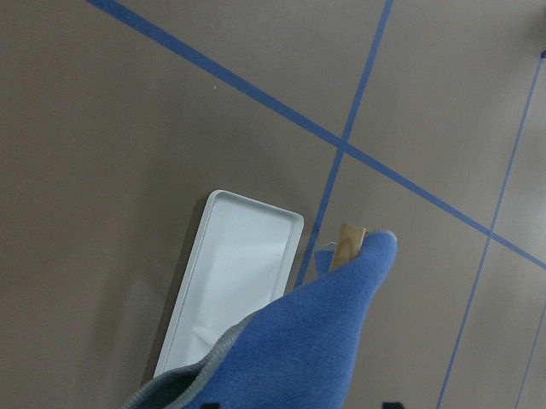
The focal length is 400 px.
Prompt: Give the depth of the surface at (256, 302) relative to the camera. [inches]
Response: 14.9 in

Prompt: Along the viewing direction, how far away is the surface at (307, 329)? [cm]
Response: 20.5 cm

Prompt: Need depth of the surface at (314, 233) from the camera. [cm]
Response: 41.1 cm

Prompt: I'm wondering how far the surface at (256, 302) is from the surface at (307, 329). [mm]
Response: 178 mm

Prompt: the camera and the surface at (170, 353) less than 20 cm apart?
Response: No

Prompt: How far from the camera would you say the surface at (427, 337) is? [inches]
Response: 23.4 in

